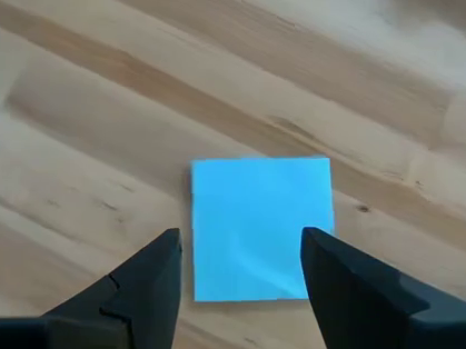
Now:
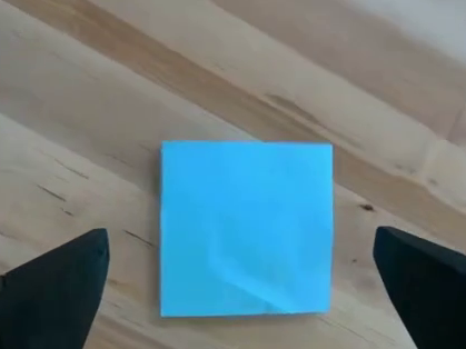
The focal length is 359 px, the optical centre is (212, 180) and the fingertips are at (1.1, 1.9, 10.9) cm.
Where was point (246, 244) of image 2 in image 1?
[262, 241]
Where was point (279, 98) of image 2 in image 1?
[283, 122]
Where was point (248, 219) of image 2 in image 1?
[262, 221]
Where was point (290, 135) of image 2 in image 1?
[293, 150]
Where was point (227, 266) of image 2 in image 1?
[248, 259]
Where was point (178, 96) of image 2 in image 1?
[202, 124]
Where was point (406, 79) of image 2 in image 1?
[390, 101]
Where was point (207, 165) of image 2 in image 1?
[227, 177]
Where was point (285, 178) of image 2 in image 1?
[290, 186]
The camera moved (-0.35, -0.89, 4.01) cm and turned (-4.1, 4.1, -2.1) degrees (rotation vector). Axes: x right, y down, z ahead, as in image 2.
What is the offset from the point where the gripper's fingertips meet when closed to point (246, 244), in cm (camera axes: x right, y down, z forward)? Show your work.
In image 1: (262, 241)
Lens distortion: small
With the camera's turn undone = (262, 241) rotated by (4.1, -4.1, 2.1) degrees = (234, 216)
Parallax in y = 216 - 244 = -28 px
Pixels from centre = 216 - 180 = 36 px
Depth = (focal length * move down - pixels from centre * move ahead) / parallax = (359 * (-0.89) - 36 * 4.01) / (-28) = (-319.51 - 144.36) / (-28) = -463.87 / (-28) = 16.6 cm
Right of the camera = (x - centre x) * depth / focal length = (246 - 212) * 16.6 / 359 = 1.6 cm
Down from the camera = (y - centre y) * depth / focal length = (244 - 180) * 16.6 / 359 = 3.0 cm
Offset = (right, down, depth) - fingertips = (1.6, 3.0, 16.6) - (1.1, 1.9, 10.9) = (0.5, 1.1, 5.7) cm
Between the fingers? no
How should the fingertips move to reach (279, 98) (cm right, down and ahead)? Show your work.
In image 1: (283, 122)
Lens distortion: small
With the camera's turn undone = (283, 122) rotated by (4.1, -4.1, 2.1) degrees = (260, 98)
Parallax in x = 260 - 279 = -19 px
Pixels from centre = 260 - 212 = 48 px
Depth = (focal length * move right - pixels from centre * move ahead) / parallax = (359 * (-0.35) - 48 * 4.01) / (-19) = (-125.65 - 192.48) / (-19) = -318.13 / (-19) = 16.7 cm
Right of the camera = (x - centre x) * depth / focal length = (279 - 212) * 16.7 / 359 = 3.1 cm
Down from the camera = (y - centre y) * depth / focal length = (98 - 180) * 16.7 / 359 = -3.8 cm
Offset = (right, down, depth) - fingertips = (3.1, -3.8, 16.7) - (1.1, 1.9, 10.9) = (2.0, -5.7, 5.8) cm
Between the fingers? no
